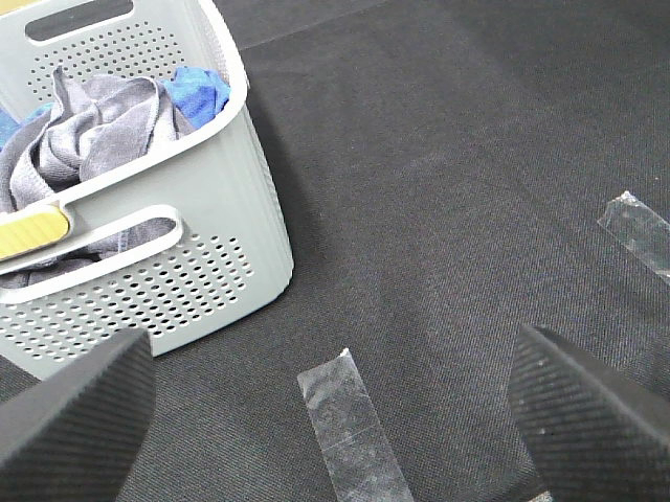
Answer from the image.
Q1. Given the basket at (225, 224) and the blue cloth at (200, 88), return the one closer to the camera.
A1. basket

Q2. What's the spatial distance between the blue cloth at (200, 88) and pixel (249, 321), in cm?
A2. 24.1

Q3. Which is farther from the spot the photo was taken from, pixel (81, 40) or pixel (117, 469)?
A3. pixel (81, 40)

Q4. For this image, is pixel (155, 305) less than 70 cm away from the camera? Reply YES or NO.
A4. YES.

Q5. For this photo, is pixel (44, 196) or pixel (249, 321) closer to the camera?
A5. pixel (44, 196)

